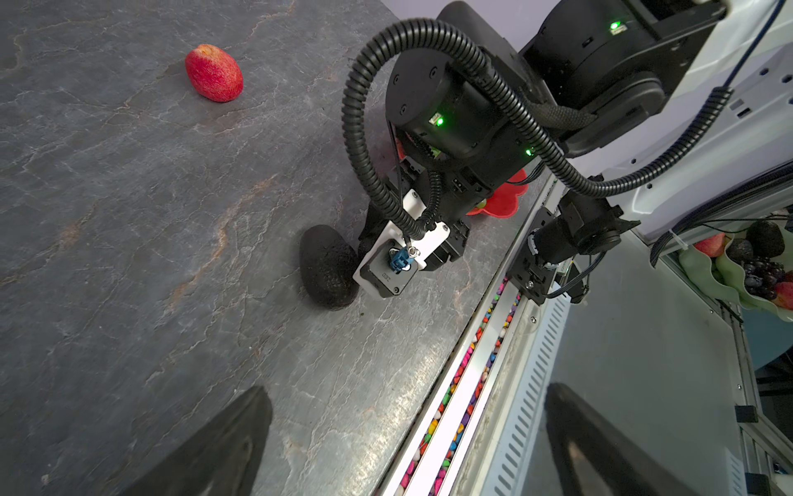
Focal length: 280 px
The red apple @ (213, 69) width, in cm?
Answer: Best guess: 5.6 cm.
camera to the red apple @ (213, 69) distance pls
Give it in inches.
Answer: It's 12.7 in away.
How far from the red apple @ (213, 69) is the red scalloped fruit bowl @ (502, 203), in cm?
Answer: Around 41.9 cm.
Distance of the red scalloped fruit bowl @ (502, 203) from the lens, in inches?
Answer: Its depth is about 17.5 in.
